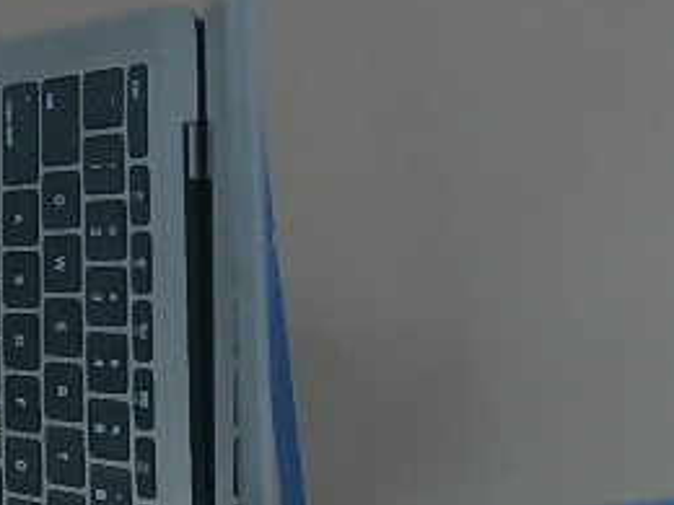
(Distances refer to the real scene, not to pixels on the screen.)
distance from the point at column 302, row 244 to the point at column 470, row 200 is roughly 7.2 cm
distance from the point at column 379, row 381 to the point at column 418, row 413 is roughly 2.0 cm
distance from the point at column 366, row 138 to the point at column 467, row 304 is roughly 7.9 cm
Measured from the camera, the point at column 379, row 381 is 49.5 cm away.
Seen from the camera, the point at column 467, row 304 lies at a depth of 50.2 cm.
